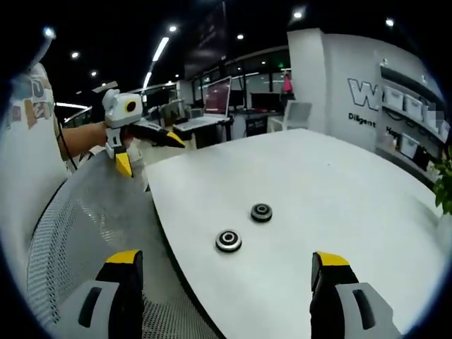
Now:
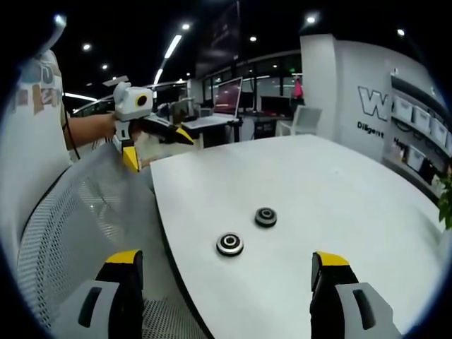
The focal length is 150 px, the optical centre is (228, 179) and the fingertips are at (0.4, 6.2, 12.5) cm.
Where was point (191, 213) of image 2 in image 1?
[188, 213]
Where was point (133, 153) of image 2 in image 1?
[126, 159]
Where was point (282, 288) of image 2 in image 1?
[281, 282]
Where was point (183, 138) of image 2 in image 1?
[175, 142]
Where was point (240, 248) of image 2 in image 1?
[238, 244]
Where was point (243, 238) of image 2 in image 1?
[240, 234]
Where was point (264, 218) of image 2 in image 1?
[260, 214]
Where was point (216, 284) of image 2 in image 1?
[217, 280]
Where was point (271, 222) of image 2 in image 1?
[267, 217]
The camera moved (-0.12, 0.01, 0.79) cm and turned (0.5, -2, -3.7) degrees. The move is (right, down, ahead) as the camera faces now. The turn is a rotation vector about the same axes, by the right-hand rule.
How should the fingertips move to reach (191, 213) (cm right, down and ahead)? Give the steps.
Match in image 1: (188, 213)
Lens distortion: small
Without the rotation = (188, 213) rotated by (-0.5, 2, 3.7) degrees = (191, 212)
Disparity in y = 212 - 213 = -1 px, too small to triangulate
Estimated depth ~ 30.6 cm
Right of the camera ~ -7.9 cm
Down from the camera ~ 7.2 cm
Offset = (right, down, depth) - fingertips = (-7.9, 7.2, 30.6) - (0.4, 6.2, 12.5) = (-8.3, 1.0, 18.1) cm
Would closing now pinch that exact spot? no
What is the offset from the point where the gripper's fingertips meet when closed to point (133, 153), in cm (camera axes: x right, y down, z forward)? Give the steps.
Match in image 1: (126, 159)
Lens distortion: too large to triangulate
Estimated depth ~ 21.5 cm
Right of the camera ~ -16.0 cm
Down from the camera ~ -4.4 cm
Offset = (right, down, depth) - fingertips = (-16.0, -4.4, 21.5) - (0.4, 6.2, 12.5) = (-16.4, -10.6, 9.0) cm
Would closing now pinch that exact spot? no
